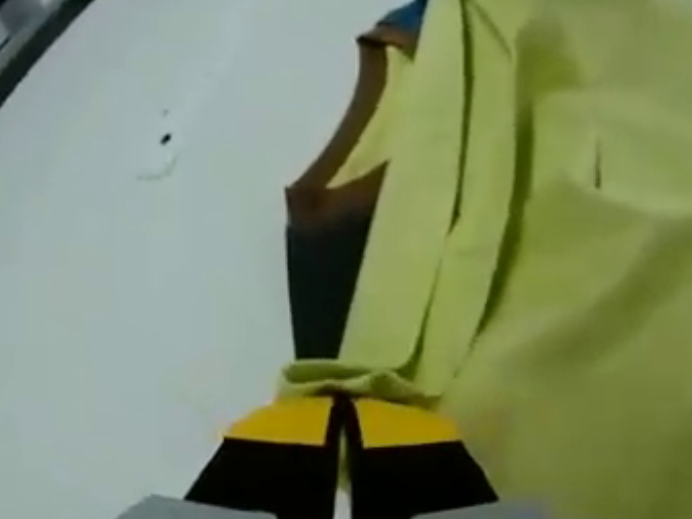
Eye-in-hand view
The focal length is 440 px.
[request] Tell me the distance between the camera and the yellow garment seen at 590,224.
[reply] 13.5 centimetres.
[request] Estimate, in the real 3D scene, the distance from the spot at 226,321 to the spot at 124,122.
[reply] 23.7 centimetres.
[request] The spot at 401,93 vs the spot at 124,122: is the first one nearer the camera?
[reply] Yes.
[request] Looking at this photo, what's the depth of the spot at 526,333?
[reply] 12.8 centimetres.
[request] Give the depth of the spot at 226,321 relative to the camera.
[reply] 19.3 centimetres.
[request] Depth of the spot at 411,446 from the viewer?
[reply] 8.5 centimetres.
[request] please estimate depth for the spot at 206,253
[reply] 21.7 centimetres.
[request] what is distance of the spot at 337,140 to the camera
[reply] 22.0 centimetres.
